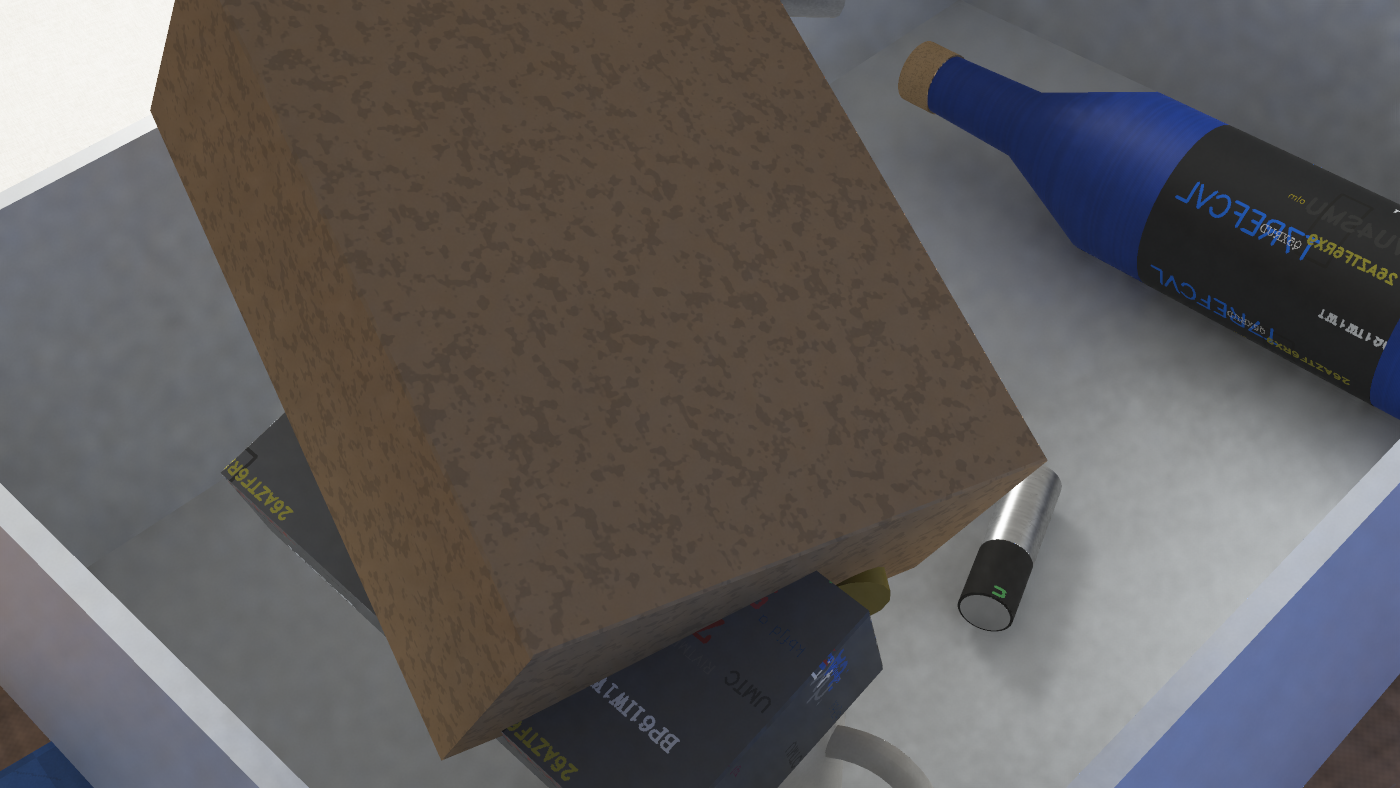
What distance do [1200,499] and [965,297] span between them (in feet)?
0.477

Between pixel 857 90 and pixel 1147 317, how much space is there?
0.208 metres

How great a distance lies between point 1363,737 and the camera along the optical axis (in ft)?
2.055

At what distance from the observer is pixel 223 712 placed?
1.449ft

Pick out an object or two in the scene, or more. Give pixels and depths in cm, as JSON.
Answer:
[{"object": "battery", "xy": [1009, 552], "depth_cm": 66.0}]

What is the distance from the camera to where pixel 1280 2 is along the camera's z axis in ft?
2.674

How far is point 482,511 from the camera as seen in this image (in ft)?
1.357

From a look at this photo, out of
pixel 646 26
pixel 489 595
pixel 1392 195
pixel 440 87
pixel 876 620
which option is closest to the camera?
pixel 489 595

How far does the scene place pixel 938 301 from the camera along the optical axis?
500 millimetres

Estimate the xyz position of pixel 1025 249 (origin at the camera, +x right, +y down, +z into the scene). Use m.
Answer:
(0.148, -0.066, 0.812)

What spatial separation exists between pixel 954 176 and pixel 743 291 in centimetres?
40.0

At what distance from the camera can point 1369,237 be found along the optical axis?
698 mm

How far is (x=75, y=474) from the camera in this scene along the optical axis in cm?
66.6

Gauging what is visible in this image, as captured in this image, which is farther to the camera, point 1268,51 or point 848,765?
point 1268,51

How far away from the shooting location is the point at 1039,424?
0.734 meters

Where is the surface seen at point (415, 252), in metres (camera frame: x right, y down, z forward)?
(-0.070, -0.035, 0.440)

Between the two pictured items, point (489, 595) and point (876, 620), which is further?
point (876, 620)

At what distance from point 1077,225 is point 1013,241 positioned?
4.9 cm
